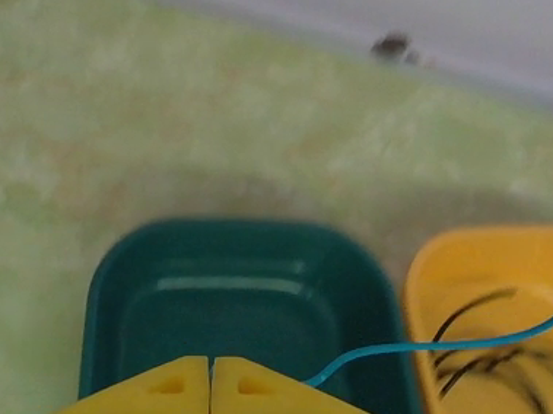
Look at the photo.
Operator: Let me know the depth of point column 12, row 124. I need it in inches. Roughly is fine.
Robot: Approximately 15 inches.
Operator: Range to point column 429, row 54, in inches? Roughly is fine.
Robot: Approximately 21 inches.
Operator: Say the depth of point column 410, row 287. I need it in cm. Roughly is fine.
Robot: Approximately 33 centimetres.
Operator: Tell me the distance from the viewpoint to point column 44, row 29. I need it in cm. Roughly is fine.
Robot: Approximately 43 centimetres.
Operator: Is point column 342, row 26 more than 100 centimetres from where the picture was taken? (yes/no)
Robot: No.
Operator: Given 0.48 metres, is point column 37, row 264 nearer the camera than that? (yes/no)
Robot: Yes.
